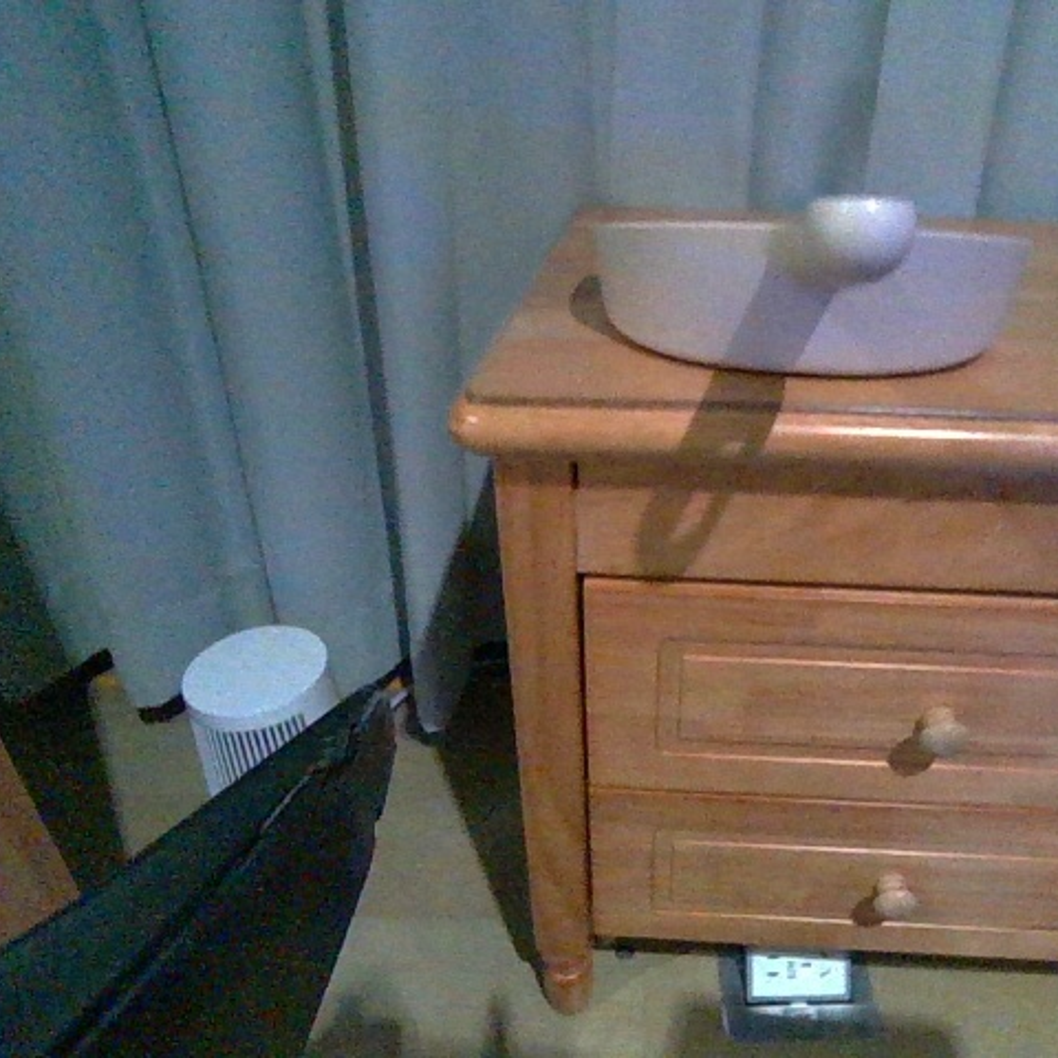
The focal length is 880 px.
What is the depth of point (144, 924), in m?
0.07
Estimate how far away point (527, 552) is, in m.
0.42
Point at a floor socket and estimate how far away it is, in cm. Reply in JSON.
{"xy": [794, 975], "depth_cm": 63.7}
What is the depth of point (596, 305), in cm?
50.0
